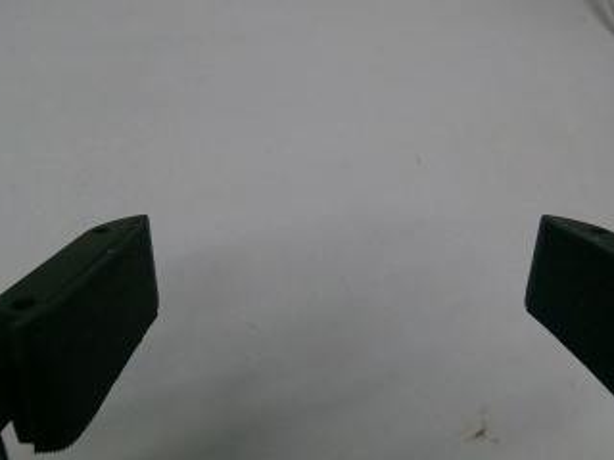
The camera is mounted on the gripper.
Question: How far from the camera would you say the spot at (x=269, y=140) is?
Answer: 0.179 m

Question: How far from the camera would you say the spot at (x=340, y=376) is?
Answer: 0.131 m

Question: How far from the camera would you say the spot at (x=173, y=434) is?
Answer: 0.117 m

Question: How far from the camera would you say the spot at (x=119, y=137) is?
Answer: 0.170 m

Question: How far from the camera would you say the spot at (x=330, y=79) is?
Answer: 0.205 m

